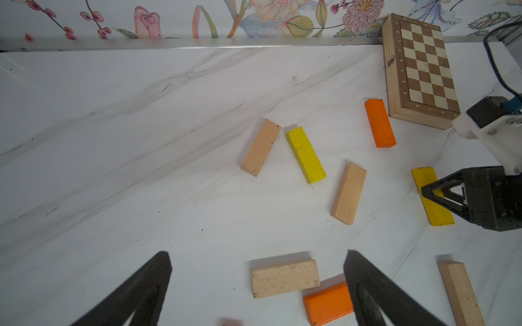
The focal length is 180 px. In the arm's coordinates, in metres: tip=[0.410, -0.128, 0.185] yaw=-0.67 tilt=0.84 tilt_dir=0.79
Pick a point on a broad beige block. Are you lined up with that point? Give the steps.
Broad beige block: at (292, 276)
Spot straight below the gripper: (244, 244)
Gap right in the image ≈ 0.063 m
Gap up in the image ≈ -0.037 m
Image right, in the arm's axes = (cos(yaw), sin(yaw)) = (cos(-0.67), sin(-0.67)) = (0.784, -0.621)
Image up, in the arm's axes = (-sin(yaw), cos(yaw)) = (0.621, 0.784)
Move = gap right × image right + gap up × image up = 0.063 × (0.784, -0.621) + (-0.037) × (0.621, 0.784) = (0.026, -0.068) m
New position = tip + move = (0.410, -0.128) + (0.026, -0.068) = (0.436, -0.196) m
Distance to move = √(0.026² + (-0.068)²) = 0.073 m
Lined up (within 0.02 m)? 0.073 ≥ 0.02, so no
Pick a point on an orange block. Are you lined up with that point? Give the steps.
Orange block: at (376, 110)
Spot straight below the gripper: (244, 244)
Gap right in the image ≈ 0.237 m
Gap up in the image ≈ 0.211 m
Image right, in the arm's axes = (cos(yaw), sin(yaw)) = (cos(-0.67), sin(-0.67)) = (0.784, -0.621)
Image up, in the arm's axes = (-sin(yaw), cos(yaw)) = (0.621, 0.784)
Move = gap right × image right + gap up × image up = 0.237 × (0.784, -0.621) + 0.211 × (0.621, 0.784) = (0.317, 0.018) m
New position = tip + move = (0.410, -0.128) + (0.317, 0.018) = (0.727, -0.110) m
Distance to move = √(0.317² + 0.018²) = 0.318 m
Lined up (within 0.02 m)? 0.318 ≥ 0.02, so no
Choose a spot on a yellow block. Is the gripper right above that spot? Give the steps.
Yellow block: at (303, 151)
Spot straight below the gripper: (244, 244)
Gap right in the image ≈ 0.091 m
Gap up in the image ≈ 0.128 m
Image right, in the arm's axes = (cos(yaw), sin(yaw)) = (cos(-0.67), sin(-0.67)) = (0.784, -0.621)
Image up, in the arm's axes = (-sin(yaw), cos(yaw)) = (0.621, 0.784)
Move = gap right × image right + gap up × image up = 0.091 × (0.784, -0.621) + 0.128 × (0.621, 0.784) = (0.151, 0.044) m
New position = tip + move = (0.410, -0.128) + (0.151, 0.044) = (0.561, -0.084) m
Distance to move = √(0.151² + 0.044²) = 0.157 m
Lined up (within 0.02 m)? 0.157 ≥ 0.02, so no
